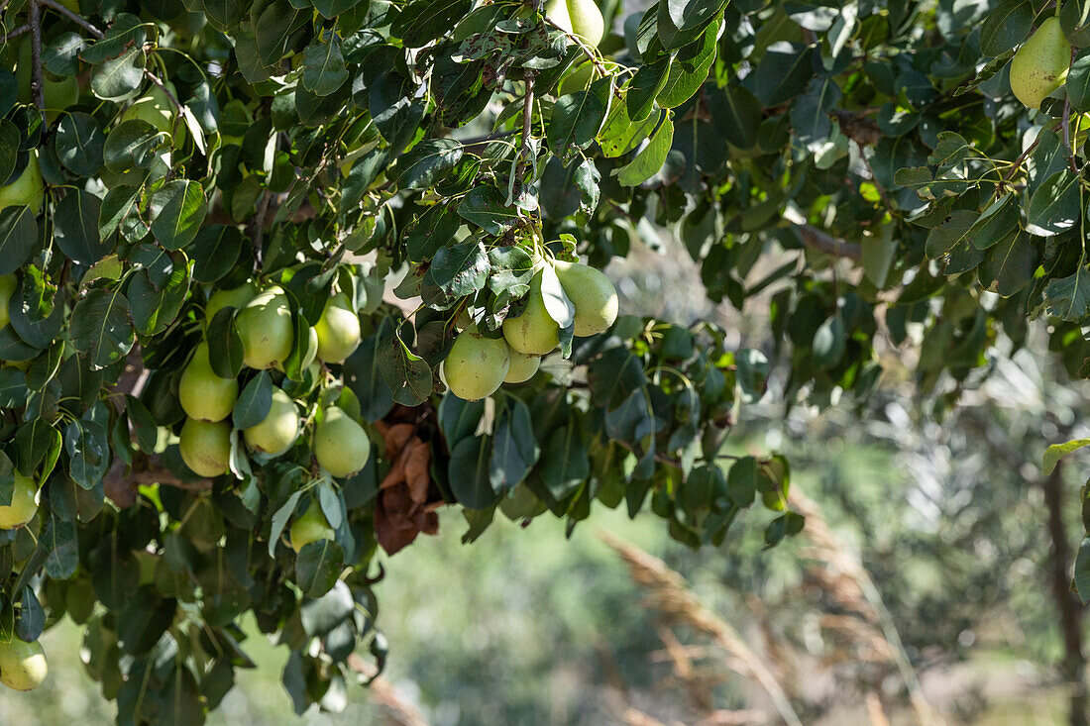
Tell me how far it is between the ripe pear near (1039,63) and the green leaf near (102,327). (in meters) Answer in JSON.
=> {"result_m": 0.8}
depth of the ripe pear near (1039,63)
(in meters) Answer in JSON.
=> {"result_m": 1.3}
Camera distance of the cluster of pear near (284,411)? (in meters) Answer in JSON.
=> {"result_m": 1.4}
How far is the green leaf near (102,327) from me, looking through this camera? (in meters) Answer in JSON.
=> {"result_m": 1.3}
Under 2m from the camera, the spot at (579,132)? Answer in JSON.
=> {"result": true}
